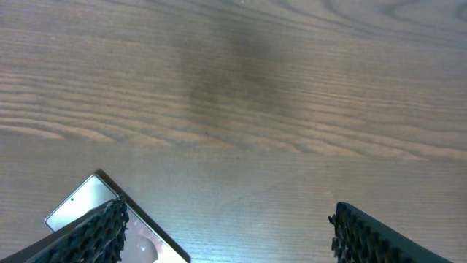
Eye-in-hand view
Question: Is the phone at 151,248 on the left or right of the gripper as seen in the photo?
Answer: left

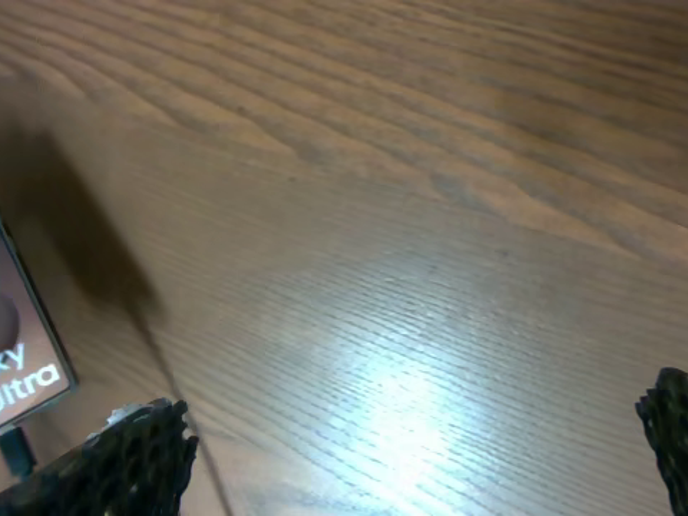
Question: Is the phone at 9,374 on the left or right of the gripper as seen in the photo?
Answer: left

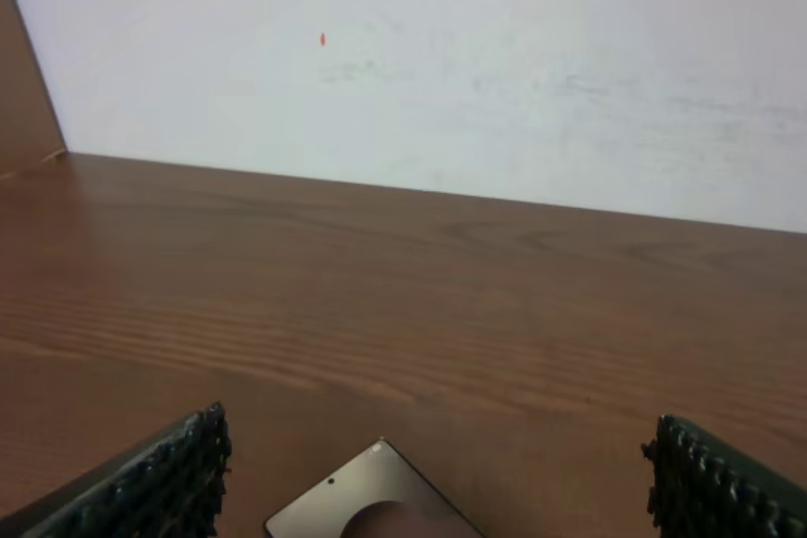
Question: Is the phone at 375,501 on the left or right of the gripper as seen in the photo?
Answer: left

